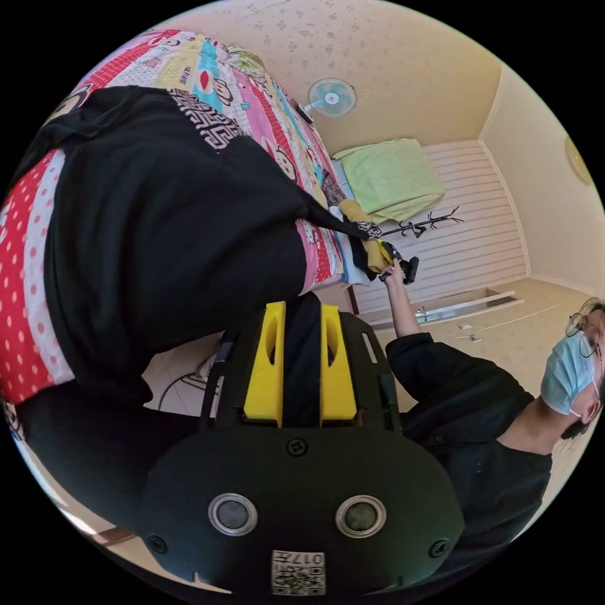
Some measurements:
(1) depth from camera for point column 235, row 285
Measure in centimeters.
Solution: 23
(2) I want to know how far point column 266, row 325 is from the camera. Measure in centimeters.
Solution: 10
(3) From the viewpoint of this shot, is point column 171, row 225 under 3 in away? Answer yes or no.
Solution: No
